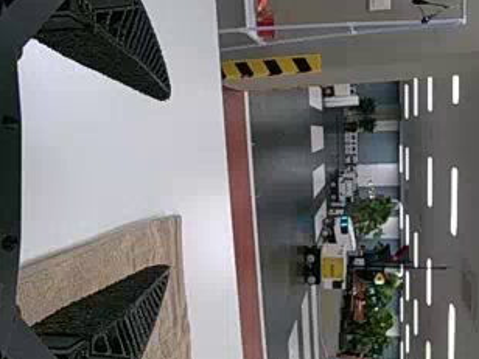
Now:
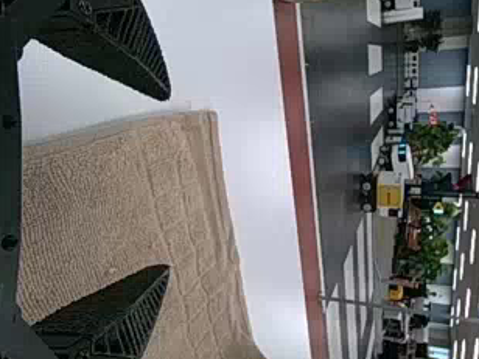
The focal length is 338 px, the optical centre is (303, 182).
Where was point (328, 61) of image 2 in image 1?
[273, 140]
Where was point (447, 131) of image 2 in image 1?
[384, 204]
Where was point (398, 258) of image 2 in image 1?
[345, 333]
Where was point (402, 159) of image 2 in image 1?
[344, 231]
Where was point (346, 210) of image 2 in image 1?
[290, 283]
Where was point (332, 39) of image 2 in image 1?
[277, 121]
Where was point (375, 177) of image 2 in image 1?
[319, 249]
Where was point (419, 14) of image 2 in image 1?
[355, 101]
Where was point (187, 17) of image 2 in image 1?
[164, 148]
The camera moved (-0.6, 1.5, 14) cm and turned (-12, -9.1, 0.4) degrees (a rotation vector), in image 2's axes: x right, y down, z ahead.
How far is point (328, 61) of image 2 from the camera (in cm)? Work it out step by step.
Same point in image 1: (273, 140)
Lens distortion: small
Without the rotation = (273, 140) rotated by (12, 9.1, -0.4) degrees = (326, 65)
Disparity in y = 65 - 61 = 4 px, too small to triangulate
Depth by eye ≈ 377.4 cm
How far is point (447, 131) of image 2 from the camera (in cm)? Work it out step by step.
Same point in image 1: (384, 204)
Lens distortion: small
Without the rotation = (384, 204) rotated by (12, 9.1, -0.4) degrees = (445, 131)
Disparity in x = 445 - 447 = -2 px, too small to triangulate
Depth by eye ≈ 921.4 cm
